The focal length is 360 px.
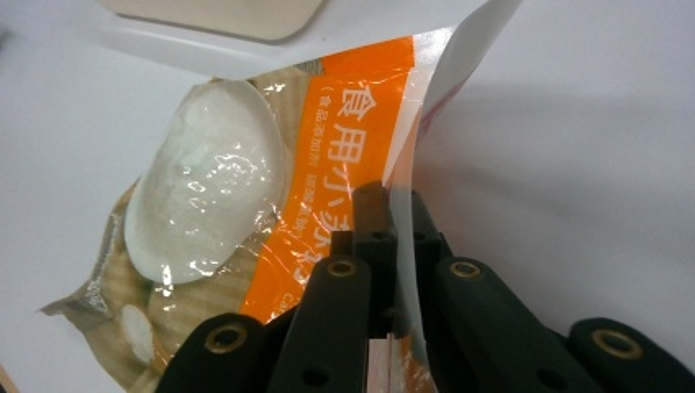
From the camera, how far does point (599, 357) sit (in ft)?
0.173

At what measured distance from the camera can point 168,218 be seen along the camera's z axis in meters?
0.168

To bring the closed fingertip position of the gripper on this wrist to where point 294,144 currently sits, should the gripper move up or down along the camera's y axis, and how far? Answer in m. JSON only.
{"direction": "up", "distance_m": 0.031}

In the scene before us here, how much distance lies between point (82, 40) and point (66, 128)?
100mm

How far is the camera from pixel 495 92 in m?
0.157

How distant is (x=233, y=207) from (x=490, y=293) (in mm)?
126

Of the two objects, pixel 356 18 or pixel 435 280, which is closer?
pixel 435 280

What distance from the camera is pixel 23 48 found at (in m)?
0.325

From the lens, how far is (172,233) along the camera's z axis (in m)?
0.167

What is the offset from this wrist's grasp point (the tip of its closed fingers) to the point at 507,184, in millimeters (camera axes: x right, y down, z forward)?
(54, -13, 26)

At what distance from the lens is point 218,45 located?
0.769ft

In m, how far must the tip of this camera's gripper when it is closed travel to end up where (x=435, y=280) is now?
0.042

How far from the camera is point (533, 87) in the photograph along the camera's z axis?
0.499ft

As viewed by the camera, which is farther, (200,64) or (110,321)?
(200,64)

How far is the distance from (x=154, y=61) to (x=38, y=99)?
0.369ft

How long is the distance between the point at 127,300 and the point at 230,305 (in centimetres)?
5.7

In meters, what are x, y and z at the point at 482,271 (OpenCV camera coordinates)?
(0.028, 0.015, 0.073)

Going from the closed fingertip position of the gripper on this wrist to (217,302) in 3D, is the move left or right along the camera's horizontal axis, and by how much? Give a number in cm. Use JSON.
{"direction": "left", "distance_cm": 6.5}

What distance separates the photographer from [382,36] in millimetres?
191

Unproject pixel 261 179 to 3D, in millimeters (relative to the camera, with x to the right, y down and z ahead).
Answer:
(-39, -8, 162)

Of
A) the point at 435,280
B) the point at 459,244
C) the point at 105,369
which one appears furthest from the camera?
the point at 105,369

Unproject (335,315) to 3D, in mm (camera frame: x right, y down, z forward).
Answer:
(-2, 20, 61)

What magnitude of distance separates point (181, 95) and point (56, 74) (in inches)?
5.88

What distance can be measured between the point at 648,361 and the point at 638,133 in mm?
114

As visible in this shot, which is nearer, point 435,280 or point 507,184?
point 435,280

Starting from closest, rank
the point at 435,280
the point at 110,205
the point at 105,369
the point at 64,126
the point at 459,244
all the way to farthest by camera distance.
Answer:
the point at 435,280 → the point at 459,244 → the point at 105,369 → the point at 110,205 → the point at 64,126

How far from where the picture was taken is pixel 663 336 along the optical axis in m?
0.106
